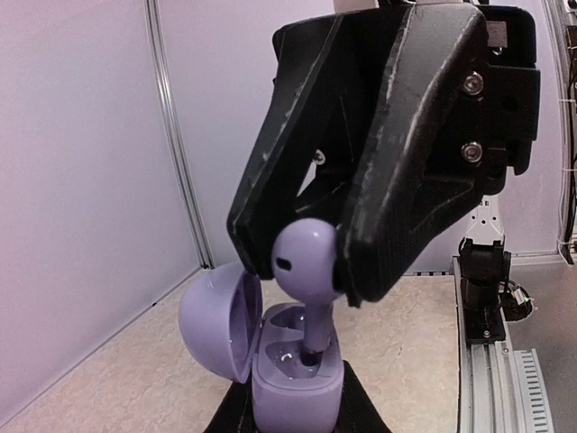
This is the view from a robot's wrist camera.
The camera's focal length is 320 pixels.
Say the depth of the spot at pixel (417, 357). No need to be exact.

0.44 meters.

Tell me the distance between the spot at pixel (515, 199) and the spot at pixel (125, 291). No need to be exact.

0.96 meters.

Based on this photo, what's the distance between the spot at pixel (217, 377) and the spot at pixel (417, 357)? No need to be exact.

0.33 meters.

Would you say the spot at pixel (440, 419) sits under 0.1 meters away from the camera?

Nope.

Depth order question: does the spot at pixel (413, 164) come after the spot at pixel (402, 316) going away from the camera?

Nope.

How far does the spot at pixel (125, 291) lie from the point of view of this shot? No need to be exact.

0.72 meters.

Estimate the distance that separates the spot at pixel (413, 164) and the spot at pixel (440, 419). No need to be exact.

0.42 meters.

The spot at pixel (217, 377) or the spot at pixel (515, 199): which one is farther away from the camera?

The spot at pixel (515, 199).

